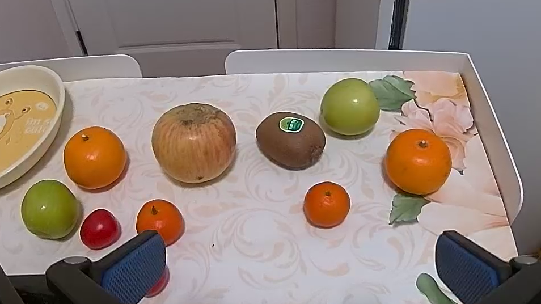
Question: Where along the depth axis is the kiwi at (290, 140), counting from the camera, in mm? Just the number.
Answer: 371

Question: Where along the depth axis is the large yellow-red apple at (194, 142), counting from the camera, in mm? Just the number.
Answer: 339

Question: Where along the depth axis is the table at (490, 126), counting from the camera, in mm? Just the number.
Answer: 385

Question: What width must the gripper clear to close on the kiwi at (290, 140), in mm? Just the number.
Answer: 65

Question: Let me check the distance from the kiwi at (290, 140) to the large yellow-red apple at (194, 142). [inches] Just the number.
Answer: 3.3

